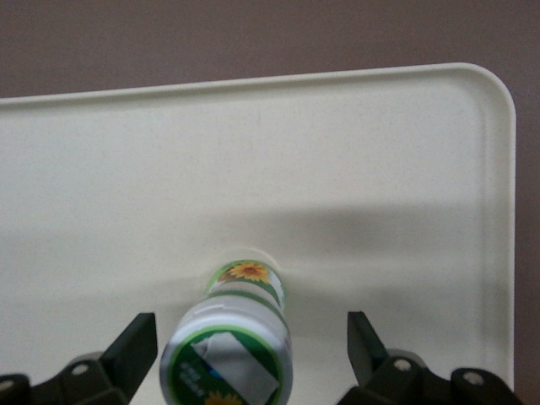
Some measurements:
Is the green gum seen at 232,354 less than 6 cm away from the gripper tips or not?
Yes

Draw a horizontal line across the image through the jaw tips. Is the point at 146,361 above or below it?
Below

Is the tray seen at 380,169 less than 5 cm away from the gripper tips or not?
No

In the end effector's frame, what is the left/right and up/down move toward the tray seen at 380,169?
Right 7.6 cm, up 6.8 cm

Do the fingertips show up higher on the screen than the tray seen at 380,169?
No

